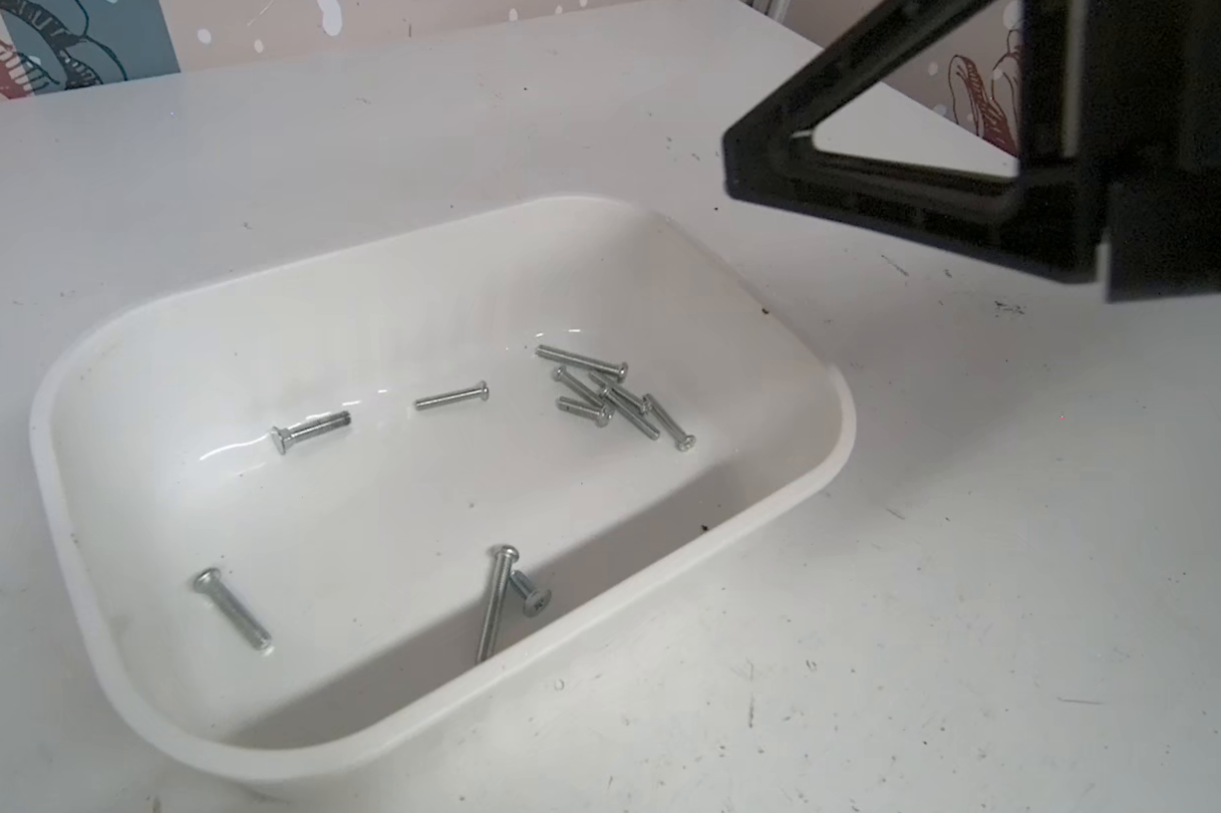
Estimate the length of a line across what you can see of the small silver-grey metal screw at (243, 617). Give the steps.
Physical span ≈ 3.6 cm
Endpoints: (200, 574), (272, 646)
Apparent span = √((272 − 200)² + (646 − 574)²) = 102 px
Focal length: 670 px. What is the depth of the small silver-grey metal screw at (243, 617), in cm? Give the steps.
Distance = focal length × physical span ÷ apparent span = 670 × 3.6 ÷ 102 = 23.6 cm
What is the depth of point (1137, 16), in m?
0.093
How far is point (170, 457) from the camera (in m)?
0.255
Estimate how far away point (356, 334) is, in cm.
27.4
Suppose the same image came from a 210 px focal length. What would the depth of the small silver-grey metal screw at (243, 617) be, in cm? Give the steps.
Distance = focal length × physical span ÷ apparent span = 210 × 3.6 ÷ 102 = 7.4 cm
